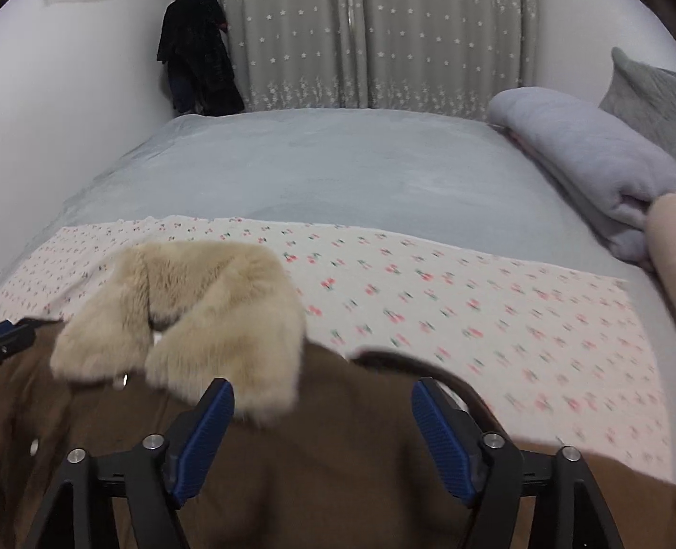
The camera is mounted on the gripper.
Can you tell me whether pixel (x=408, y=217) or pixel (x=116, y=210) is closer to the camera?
Pixel (x=408, y=217).
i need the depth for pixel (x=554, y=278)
311 millimeters.
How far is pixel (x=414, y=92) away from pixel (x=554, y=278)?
1917 millimeters.
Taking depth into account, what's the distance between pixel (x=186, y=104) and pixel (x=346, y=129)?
1556 millimeters.
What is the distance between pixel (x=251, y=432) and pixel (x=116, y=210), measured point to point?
617 millimeters.
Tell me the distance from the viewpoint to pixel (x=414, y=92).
1721 millimeters.
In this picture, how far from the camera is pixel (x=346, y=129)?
790 millimeters.
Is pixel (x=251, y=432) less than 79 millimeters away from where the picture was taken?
No.
